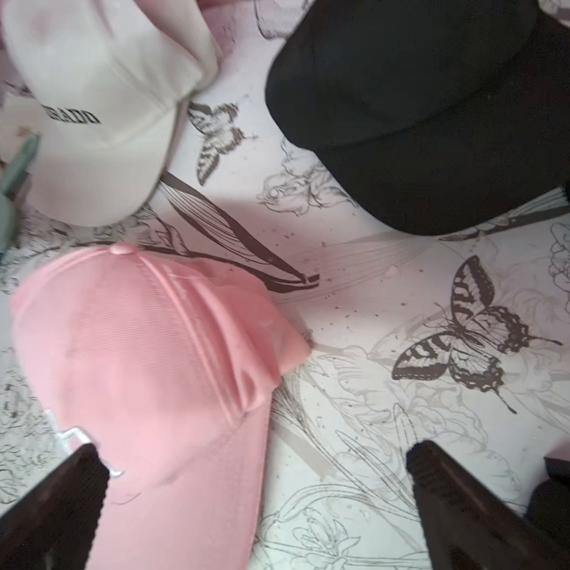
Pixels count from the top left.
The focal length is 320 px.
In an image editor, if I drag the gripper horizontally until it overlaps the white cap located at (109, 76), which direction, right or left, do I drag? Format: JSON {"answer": "left"}
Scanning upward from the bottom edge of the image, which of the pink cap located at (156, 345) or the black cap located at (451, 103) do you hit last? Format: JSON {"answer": "the black cap"}
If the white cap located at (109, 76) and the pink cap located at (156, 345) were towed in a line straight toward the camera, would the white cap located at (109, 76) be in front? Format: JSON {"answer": "no"}
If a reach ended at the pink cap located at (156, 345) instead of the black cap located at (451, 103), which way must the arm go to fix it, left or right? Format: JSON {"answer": "right"}
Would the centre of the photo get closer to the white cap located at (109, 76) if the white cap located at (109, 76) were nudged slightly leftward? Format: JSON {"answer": "no"}
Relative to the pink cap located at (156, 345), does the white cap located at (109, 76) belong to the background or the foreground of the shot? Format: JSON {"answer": "the background"}
